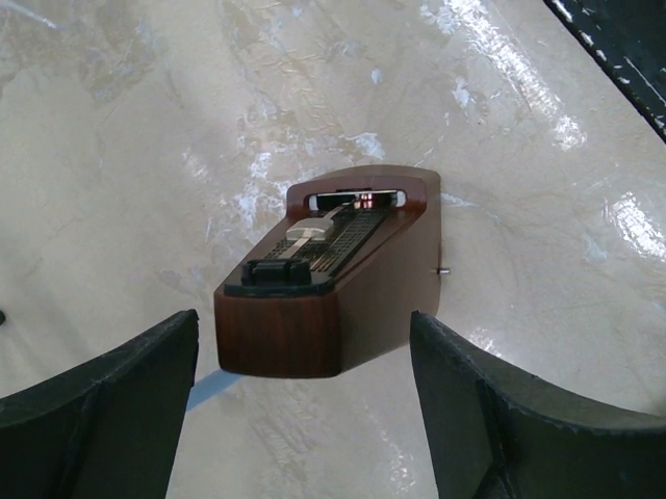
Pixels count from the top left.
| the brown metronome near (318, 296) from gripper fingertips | 0.028 m |
